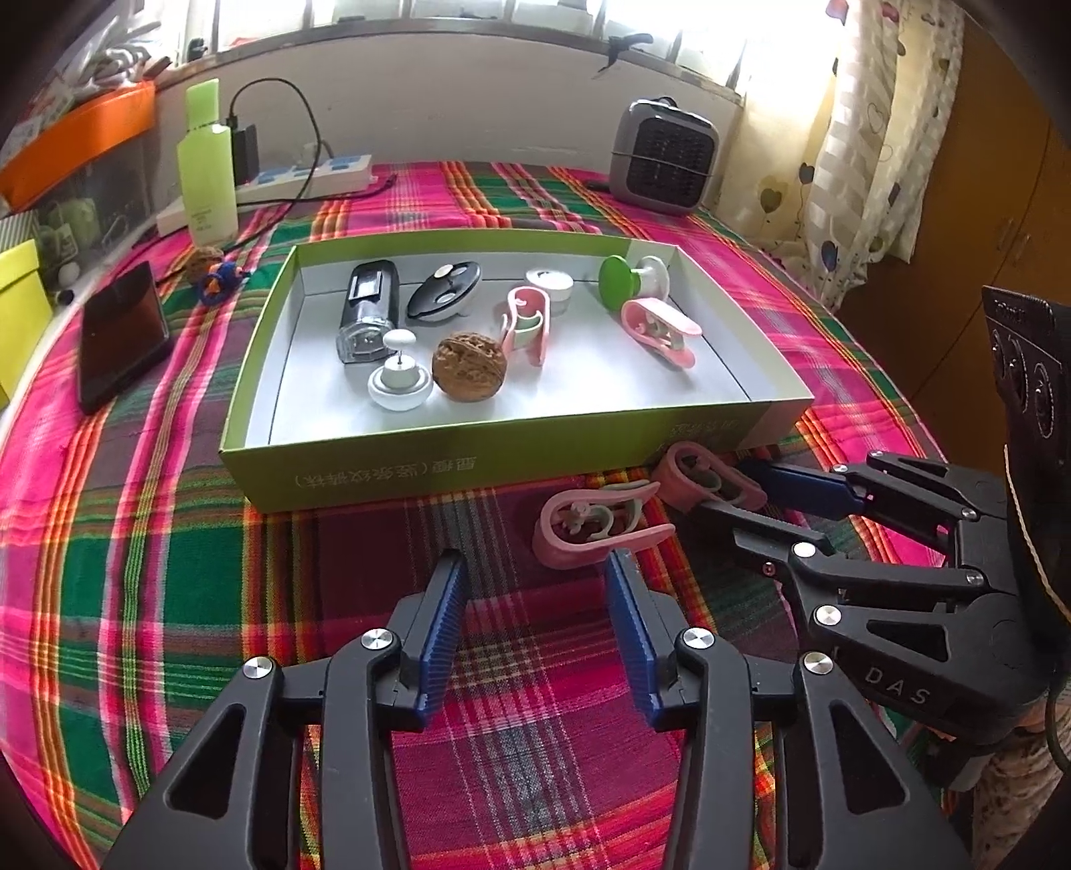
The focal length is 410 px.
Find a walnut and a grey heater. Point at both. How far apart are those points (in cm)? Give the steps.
Walnut: pixel (470, 361), depth ≈ 15.4 cm
Grey heater: pixel (663, 146), depth ≈ 33.6 cm
Gap in the image plane ≈ 33.7 cm
Depth gap = 33.6 − 15.4 = 18.2 cm
Distance = √(gap in the image plane² + depth gap²) = √(33.7² + 18.2²) = 38.3 cm
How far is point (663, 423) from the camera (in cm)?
14.1
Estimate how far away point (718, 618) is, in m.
0.130
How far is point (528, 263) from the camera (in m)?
0.228
